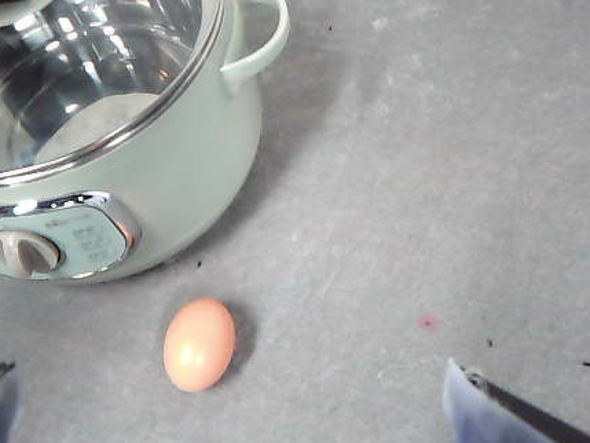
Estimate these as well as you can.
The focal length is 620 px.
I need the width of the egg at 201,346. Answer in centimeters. 4.3 cm or so.
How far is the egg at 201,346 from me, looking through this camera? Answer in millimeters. It's roughly 367 mm from the lens.
